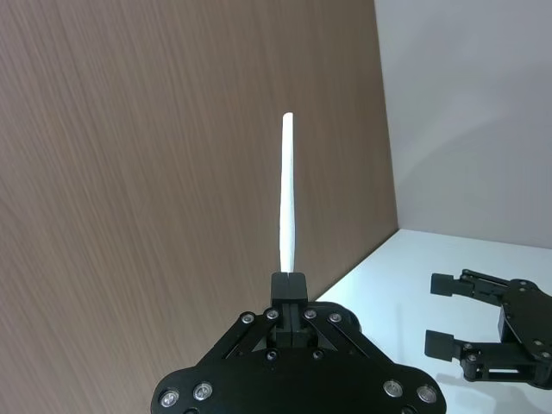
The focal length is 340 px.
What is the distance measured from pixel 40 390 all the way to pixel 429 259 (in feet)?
2.092

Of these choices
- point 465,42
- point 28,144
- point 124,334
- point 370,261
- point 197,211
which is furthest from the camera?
point 370,261

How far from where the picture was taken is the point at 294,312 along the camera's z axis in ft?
0.495

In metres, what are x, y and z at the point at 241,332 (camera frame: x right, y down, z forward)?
(-0.014, 0.051, 0.140)

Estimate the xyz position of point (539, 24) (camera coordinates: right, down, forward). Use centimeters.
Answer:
(40.4, -28.2, 51.5)

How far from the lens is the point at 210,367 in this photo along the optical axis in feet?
0.374

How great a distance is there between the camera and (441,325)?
0.489 m

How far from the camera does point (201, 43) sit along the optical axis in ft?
1.338

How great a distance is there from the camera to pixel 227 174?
17.93 inches

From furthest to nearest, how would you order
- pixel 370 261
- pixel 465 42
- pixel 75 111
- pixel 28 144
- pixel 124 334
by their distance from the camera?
1. pixel 370 261
2. pixel 465 42
3. pixel 124 334
4. pixel 75 111
5. pixel 28 144

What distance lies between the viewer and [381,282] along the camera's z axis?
0.623 metres

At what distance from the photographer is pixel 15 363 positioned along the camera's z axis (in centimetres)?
30.7

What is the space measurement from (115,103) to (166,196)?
112 mm

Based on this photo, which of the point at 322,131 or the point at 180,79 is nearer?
the point at 180,79

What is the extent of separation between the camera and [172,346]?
422mm

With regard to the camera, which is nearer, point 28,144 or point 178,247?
point 28,144

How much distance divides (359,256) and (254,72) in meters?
0.425

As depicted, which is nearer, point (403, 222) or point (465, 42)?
point (465, 42)

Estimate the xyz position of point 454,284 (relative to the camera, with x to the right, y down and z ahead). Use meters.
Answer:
(0.159, 0.067, 0.298)

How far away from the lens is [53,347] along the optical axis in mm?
328

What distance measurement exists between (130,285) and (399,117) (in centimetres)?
60.5

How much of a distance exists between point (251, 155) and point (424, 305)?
0.360m

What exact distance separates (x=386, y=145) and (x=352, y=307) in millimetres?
370
